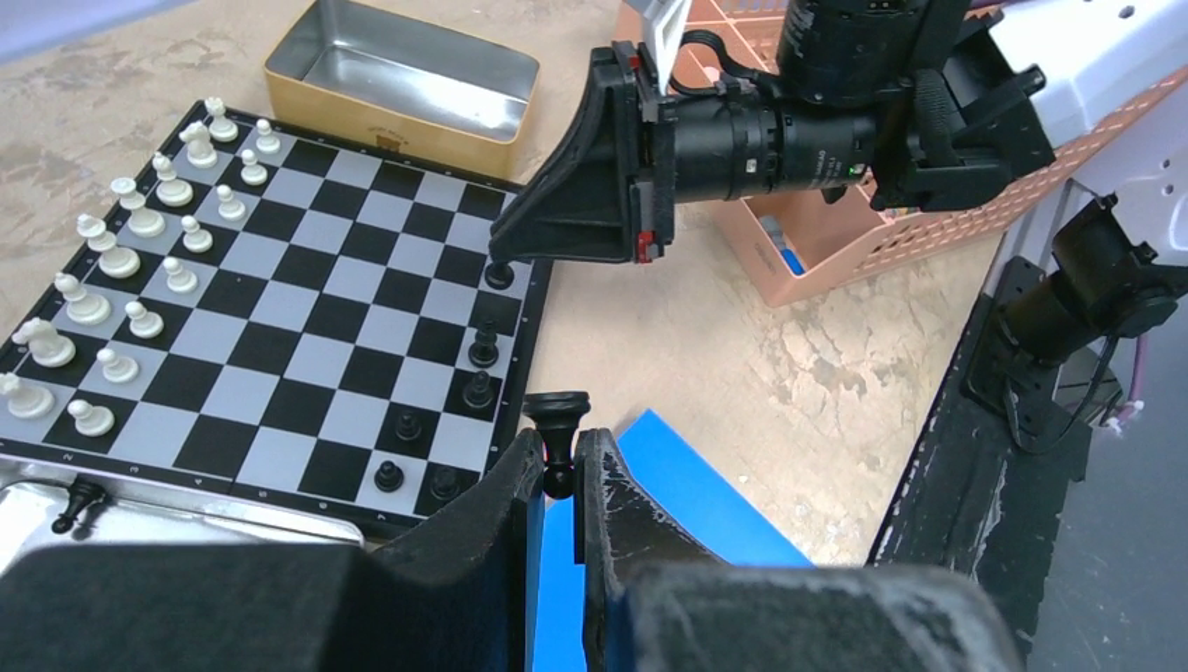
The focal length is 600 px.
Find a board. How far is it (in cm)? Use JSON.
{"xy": [315, 339], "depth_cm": 37.0}
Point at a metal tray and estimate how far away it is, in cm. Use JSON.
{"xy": [402, 63], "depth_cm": 53.0}
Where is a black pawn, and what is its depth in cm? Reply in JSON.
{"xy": [496, 279], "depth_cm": 42.4}
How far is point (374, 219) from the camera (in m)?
0.425
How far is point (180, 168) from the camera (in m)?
0.407
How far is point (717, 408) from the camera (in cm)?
43.4
